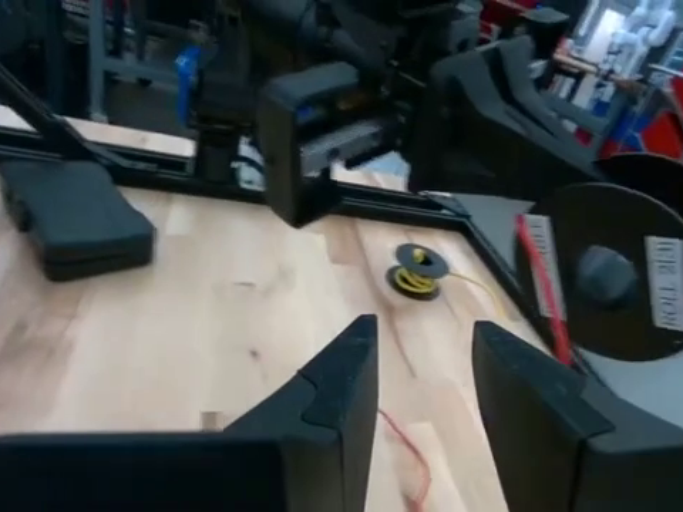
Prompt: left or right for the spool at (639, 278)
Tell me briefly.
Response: Right for the spool at (639, 278).

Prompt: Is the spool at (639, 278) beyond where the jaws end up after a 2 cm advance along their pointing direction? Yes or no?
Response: Yes

